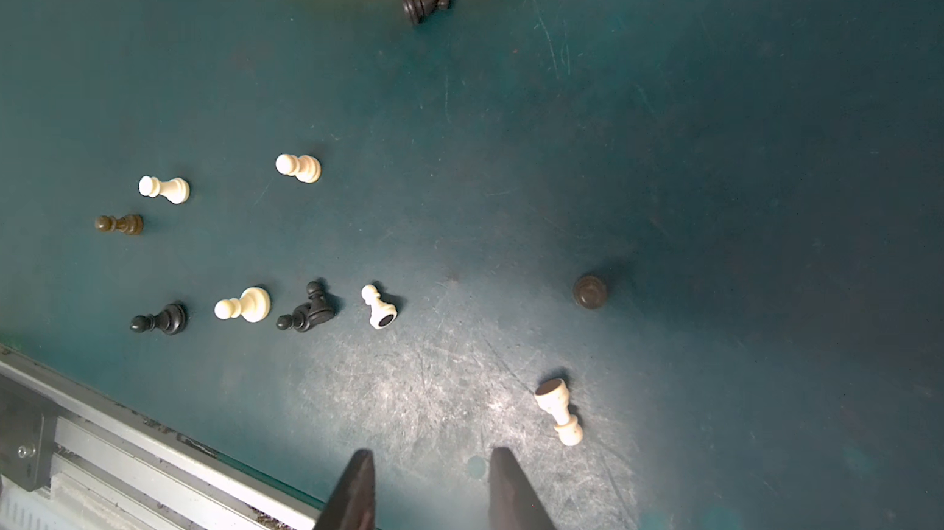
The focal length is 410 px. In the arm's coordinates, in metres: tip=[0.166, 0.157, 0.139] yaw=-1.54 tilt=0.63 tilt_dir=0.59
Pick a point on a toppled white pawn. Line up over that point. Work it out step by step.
Toppled white pawn: pixel (560, 410)
Where the gripper would land: (511, 361)
Offset right in the image ~ 0.025 m
Offset up in the image ~ -0.018 m
Image right, in the arm's axes = (cos(yaw), sin(yaw)) = (cos(-1.54), sin(-1.54)) = (0.031, -1.000)
Image up, in the arm's axes = (-sin(yaw), cos(yaw)) = (1.000, 0.031)
Move = offset right * image right + offset up * image up = 0.025 * (0.031, -1.000) + (-0.018) * (1.000, 0.031) = (-0.017, -0.026) m
Goal = tip + move = (0.166, 0.157) + (-0.017, -0.026) = (0.149, 0.131) m
Length of the move = sqrt((-0.017)**2 + (-0.026)**2) = 0.031 m
Lined up before the move (within 0.02 m)? 0.031 >= 0.02, so no
